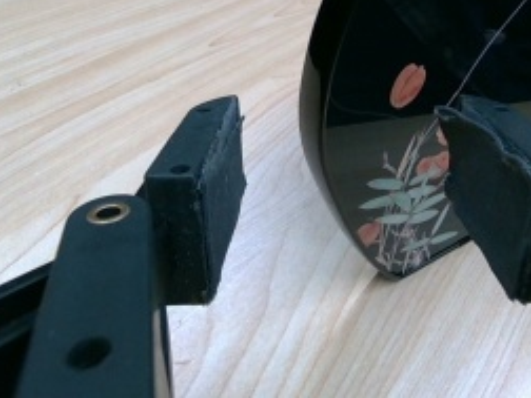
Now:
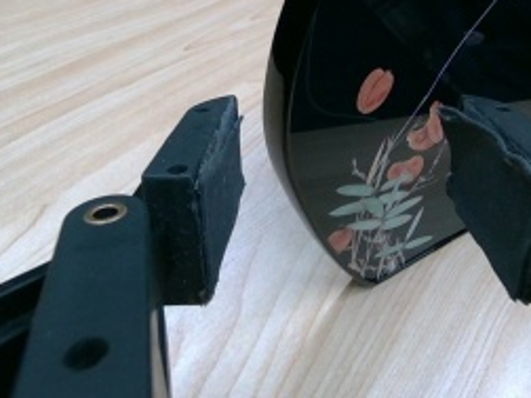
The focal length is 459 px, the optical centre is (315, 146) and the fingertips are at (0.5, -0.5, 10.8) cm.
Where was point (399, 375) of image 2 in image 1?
[424, 368]
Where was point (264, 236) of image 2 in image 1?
[290, 230]
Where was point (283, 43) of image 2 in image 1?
[320, 39]
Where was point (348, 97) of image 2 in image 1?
[381, 92]
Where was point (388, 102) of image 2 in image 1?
[419, 97]
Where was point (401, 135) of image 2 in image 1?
[430, 131]
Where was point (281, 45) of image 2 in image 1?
[318, 41]
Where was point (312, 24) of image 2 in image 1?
[349, 21]
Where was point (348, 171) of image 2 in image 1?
[379, 165]
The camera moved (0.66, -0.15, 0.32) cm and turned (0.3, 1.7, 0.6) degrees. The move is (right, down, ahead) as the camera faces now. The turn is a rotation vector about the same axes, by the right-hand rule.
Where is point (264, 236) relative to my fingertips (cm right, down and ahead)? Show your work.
Same point in image 1: (290, 230)
Lens distortion: small
With the camera's turn undone = (290, 230) rotated by (-0.3, -1.7, -0.6) degrees = (277, 233)
Disparity in x = 277 − 264 = 13 px
Pixels from centre = 277 − 315 = -38 px
Depth = (focal length × move right − pixels from centre × move ahead) ÷ disparity = (459 × 0.66 − (-38) × 0.32) ÷ 13 = (302.94 − (-12.16)) ÷ 13 = 315.1 ÷ 13 = 24.2 cm
Right of the camera = (x − centre x) × depth ÷ focal length = (264 − 315) × 24.2 ÷ 459 = -2.7 cm
Down from the camera = (y − centre y) × depth ÷ focal length = (236 − 146) × 24.2 ÷ 459 = 4.7 cm
From the fingertips = (right, down, depth) − fingertips = (-2.7, 4.7, 24.2) − (0.5, -0.5, 10.8) = (-3.2, 5.2, 13.4) cm
Between the fingers? no
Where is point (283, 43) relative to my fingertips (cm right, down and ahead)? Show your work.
Same point in image 1: (320, 39)
Lens distortion: small
With the camera's turn undone = (320, 39) rotated by (-0.3, -1.7, -0.6) degrees = (305, 42)
Disparity in x = 305 − 283 = 22 px
Pixels from centre = 305 − 315 = -10 px
Depth = (focal length × move right − pixels from centre × move ahead) ÷ disparity = (459 × 0.66 − (-10) × 0.32) ÷ 22 = (302.94 − (-3.2)) ÷ 22 = 306.14 ÷ 22 = 13.9 cm
Right of the camera = (x − centre x) × depth ÷ focal length = (283 − 315) × 13.9 ÷ 459 = -1.0 cm
Down from the camera = (y − centre y) × depth ÷ focal length = (43 − 146) × 13.9 ÷ 459 = -3.1 cm
From the fingertips = (right, down, depth) − fingertips = (-1.0, -3.1, 13.9) − (0.5, -0.5, 10.8) = (-1.5, -2.6, 3.1) cm
Between the fingers? no
